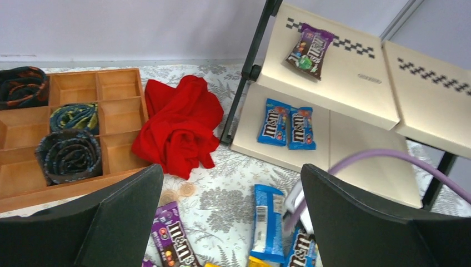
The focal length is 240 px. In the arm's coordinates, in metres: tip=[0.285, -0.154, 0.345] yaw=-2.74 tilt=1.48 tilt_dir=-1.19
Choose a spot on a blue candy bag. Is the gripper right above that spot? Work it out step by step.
Blue candy bag: at (272, 136)
Where the gripper would land: (190, 249)
Error right in the image ≈ 0.152 m
Error up in the image ≈ 0.233 m
Image right, in the arm's axes = (cos(yaw), sin(yaw)) = (cos(-2.74), sin(-2.74)) = (-0.920, -0.391)
Image up, in the arm's axes = (-sin(yaw), cos(yaw)) = (0.391, -0.920)
Move = error right · image right + error up · image up = 0.152 · (-0.920, -0.391) + 0.233 · (0.391, -0.920) = (-0.049, -0.274) m
Target = tip + move = (0.285, -0.154) + (-0.049, -0.274) = (0.236, -0.428) m
Length of the move = √((-0.049)² + (-0.274)²) = 0.278 m
Lined up (within 0.02 m)? 0.278 ≥ 0.02, so no
